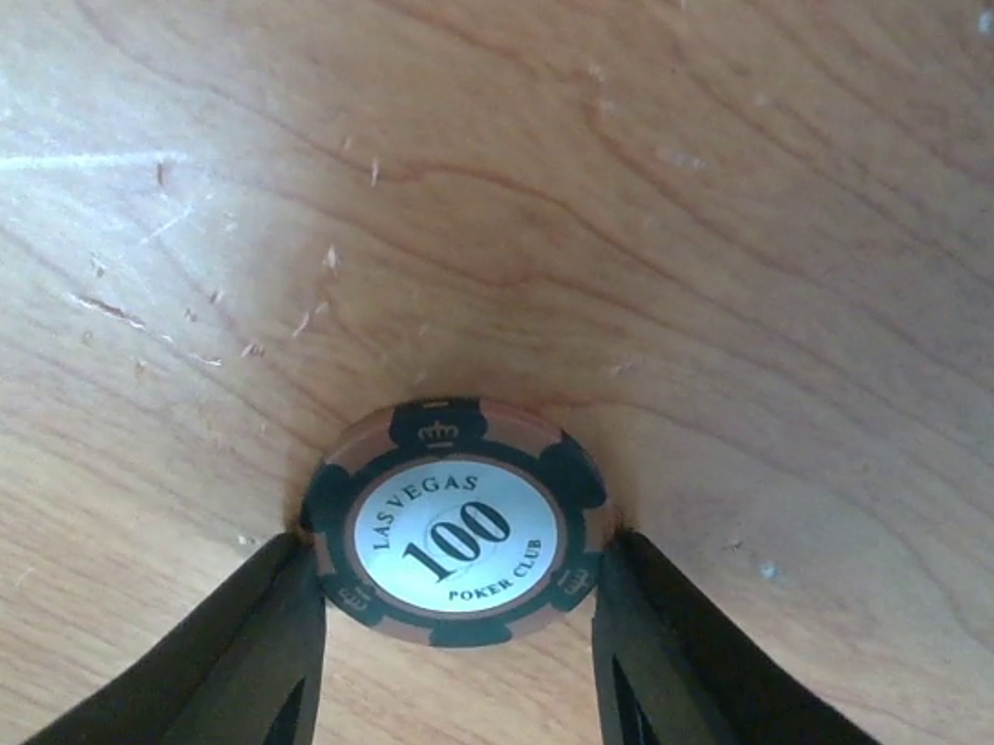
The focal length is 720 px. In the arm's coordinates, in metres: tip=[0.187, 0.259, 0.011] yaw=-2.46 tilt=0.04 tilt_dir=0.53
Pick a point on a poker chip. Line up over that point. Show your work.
Poker chip: at (454, 510)
Going straight down, the gripper lands at: (456, 570)
Gap right in the image: about -0.001 m
Gap up in the image: about 0.013 m
Image right, in the arm's axes = (cos(yaw), sin(yaw)) = (cos(-2.46), sin(-2.46)) = (-0.777, -0.630)
Image up, in the arm's axes = (-sin(yaw), cos(yaw)) = (0.630, -0.777)
Move = gap right * image right + gap up * image up = -0.001 * (-0.777, -0.630) + 0.013 * (0.630, -0.777) = (0.009, -0.009) m
Goal = tip + move = (0.187, 0.259) + (0.009, -0.009) = (0.196, 0.250) m
Distance to move = sqrt(0.009^2 + (-0.009)^2) = 0.013 m
Lined up to begin with (within 0.02 m)? 0.013 < 0.02, so yes
